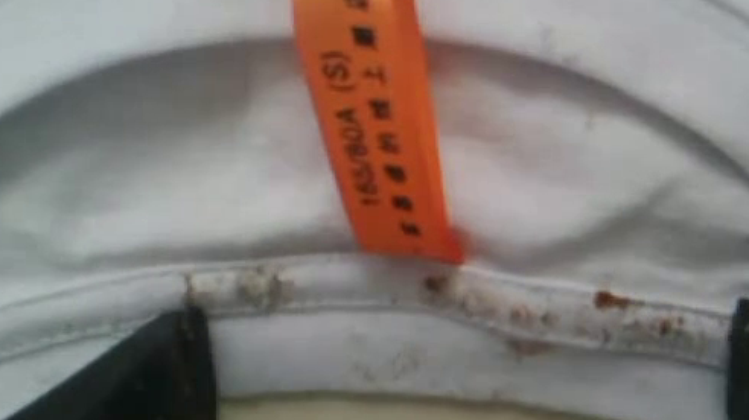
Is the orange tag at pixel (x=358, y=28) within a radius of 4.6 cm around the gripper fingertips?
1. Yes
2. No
2.
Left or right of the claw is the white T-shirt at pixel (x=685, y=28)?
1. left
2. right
2.
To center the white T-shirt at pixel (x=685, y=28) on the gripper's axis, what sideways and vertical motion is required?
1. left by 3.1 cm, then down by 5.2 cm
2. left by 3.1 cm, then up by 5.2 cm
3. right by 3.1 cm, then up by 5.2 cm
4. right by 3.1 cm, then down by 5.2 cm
3.
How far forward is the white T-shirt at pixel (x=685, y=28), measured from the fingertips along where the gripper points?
0.7 cm
